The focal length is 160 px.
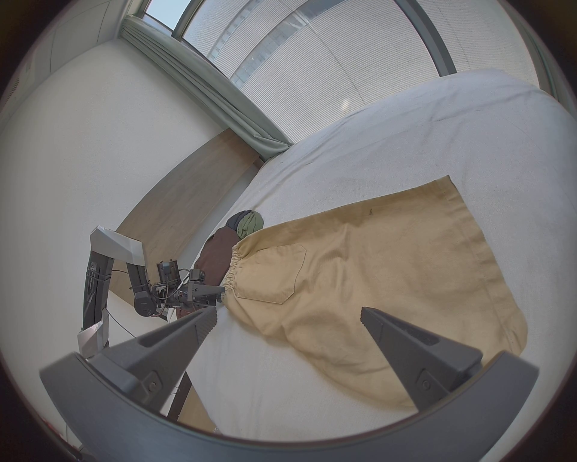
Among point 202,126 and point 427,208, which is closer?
point 427,208

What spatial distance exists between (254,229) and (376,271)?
1.299 ft

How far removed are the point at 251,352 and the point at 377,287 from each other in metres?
0.23

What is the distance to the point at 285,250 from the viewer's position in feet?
1.04

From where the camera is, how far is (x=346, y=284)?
0.20 meters

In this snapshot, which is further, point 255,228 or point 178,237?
point 178,237

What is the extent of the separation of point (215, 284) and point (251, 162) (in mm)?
1169

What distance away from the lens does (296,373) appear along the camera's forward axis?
0.16 metres

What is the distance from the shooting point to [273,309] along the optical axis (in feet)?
0.78

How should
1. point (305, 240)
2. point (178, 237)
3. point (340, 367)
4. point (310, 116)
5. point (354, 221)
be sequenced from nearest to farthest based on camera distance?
point (340, 367)
point (354, 221)
point (305, 240)
point (178, 237)
point (310, 116)

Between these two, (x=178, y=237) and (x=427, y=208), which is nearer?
(x=427, y=208)

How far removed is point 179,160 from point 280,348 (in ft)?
4.09

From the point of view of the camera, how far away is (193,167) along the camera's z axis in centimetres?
95.7

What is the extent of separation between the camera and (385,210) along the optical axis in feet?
0.72

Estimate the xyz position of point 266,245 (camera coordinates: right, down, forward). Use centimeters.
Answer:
(-4.7, 3.1, 35.4)

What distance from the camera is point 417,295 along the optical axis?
13.4 cm

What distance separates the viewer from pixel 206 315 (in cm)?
8.0

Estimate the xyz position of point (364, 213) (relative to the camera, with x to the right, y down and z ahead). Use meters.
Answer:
(0.128, -0.030, 0.239)

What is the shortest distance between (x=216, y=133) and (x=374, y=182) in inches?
54.16

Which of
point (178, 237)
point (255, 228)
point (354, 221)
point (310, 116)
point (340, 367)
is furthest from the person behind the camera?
point (310, 116)

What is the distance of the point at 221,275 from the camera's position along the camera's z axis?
45.0 cm

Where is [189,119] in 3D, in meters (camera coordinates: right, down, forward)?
(-0.802, -0.924, 0.978)

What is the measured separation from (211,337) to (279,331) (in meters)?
0.24
